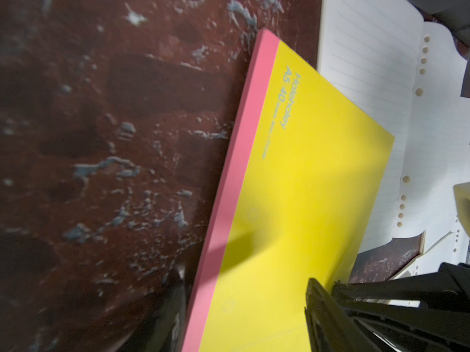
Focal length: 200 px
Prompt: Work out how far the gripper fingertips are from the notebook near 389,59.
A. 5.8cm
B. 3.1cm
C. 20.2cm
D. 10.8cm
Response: C.

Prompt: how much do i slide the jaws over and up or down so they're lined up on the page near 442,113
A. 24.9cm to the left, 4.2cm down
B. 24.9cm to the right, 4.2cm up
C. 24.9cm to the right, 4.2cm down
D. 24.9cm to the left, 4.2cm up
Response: B.

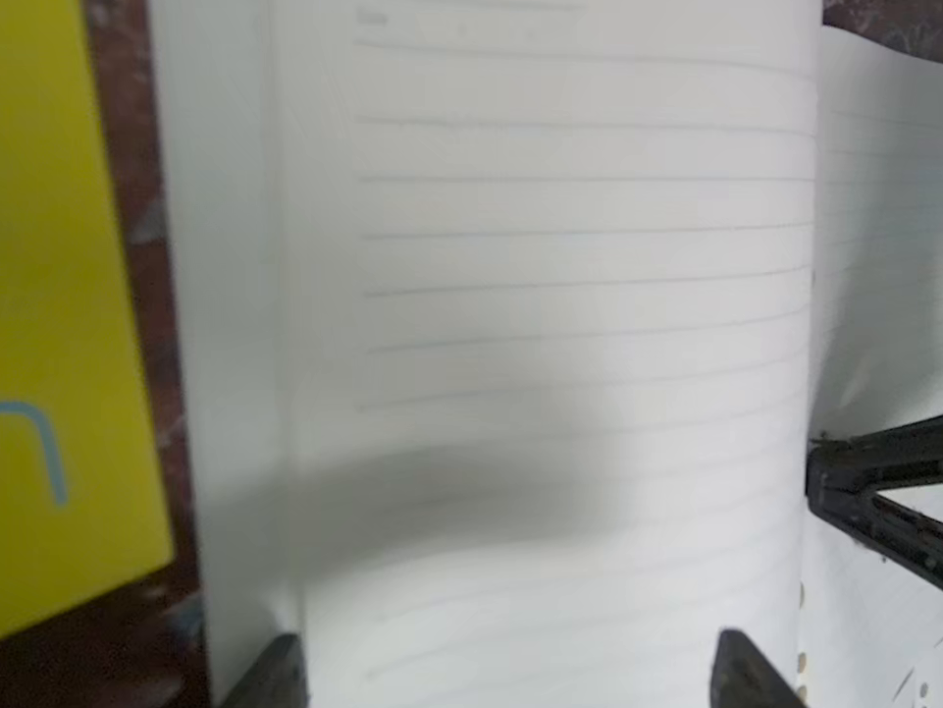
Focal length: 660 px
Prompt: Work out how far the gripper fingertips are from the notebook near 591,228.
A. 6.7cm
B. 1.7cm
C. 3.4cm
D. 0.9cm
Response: A.

